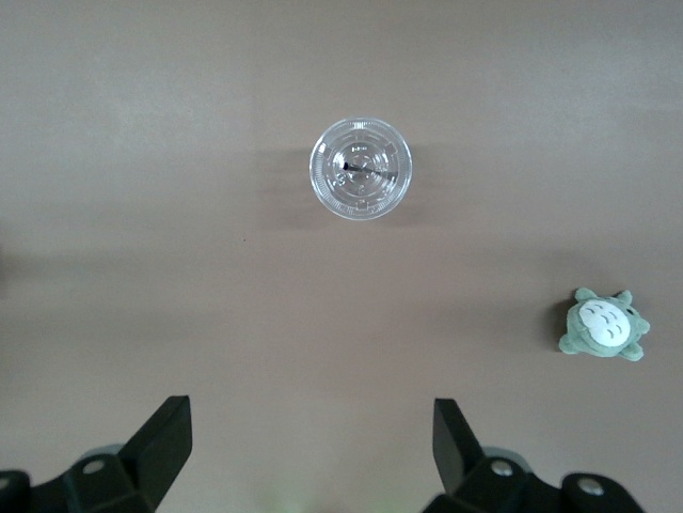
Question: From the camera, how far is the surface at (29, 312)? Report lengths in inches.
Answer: 23.3 inches

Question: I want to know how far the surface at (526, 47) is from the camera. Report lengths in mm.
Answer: 499 millimeters

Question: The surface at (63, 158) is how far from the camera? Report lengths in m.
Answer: 0.543 meters

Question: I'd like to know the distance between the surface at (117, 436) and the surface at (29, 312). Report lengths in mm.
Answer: 228 millimeters

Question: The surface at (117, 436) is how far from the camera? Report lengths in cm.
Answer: 63.5 centimeters

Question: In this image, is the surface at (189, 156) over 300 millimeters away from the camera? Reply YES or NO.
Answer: YES

